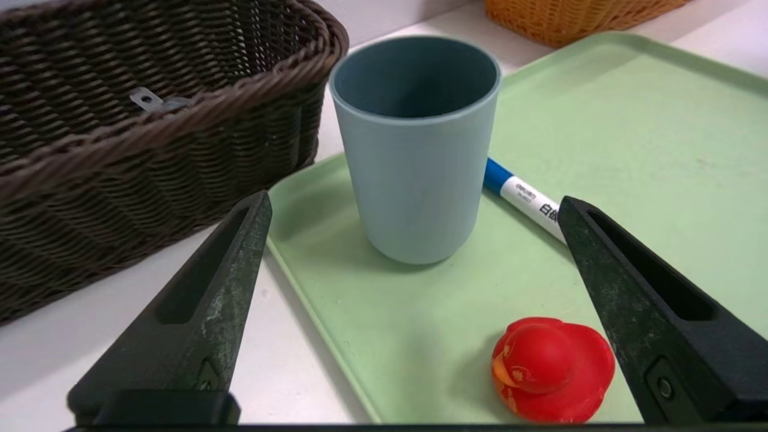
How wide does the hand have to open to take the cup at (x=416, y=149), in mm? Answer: 65
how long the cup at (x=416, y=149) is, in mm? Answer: 116
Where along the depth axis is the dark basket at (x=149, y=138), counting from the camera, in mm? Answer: 169
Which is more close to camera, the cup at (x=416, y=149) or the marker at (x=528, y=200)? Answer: cup
